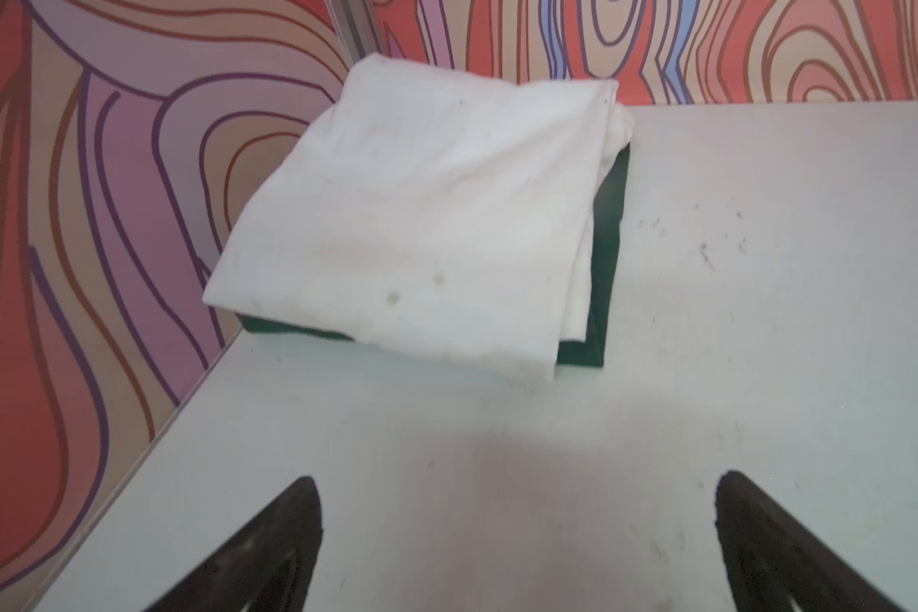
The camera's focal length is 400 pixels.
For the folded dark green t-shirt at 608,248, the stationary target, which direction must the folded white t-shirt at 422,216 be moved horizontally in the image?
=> right
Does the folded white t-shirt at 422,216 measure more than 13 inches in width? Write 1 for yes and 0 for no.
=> 0
